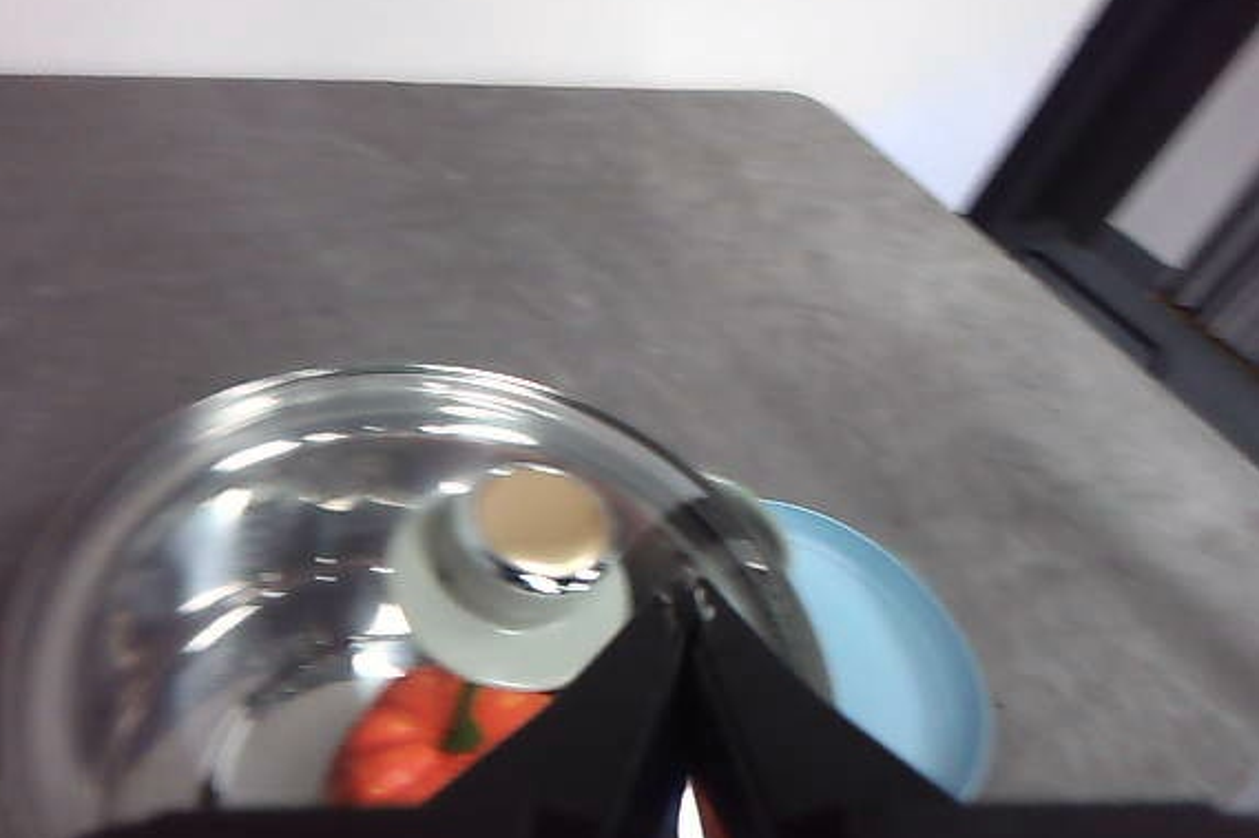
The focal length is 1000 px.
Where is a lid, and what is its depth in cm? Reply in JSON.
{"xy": [328, 531], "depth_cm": 36.9}
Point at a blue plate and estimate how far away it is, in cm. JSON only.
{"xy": [903, 668], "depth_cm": 56.2}
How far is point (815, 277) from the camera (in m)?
0.864
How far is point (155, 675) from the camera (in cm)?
31.1
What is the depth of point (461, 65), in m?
0.858
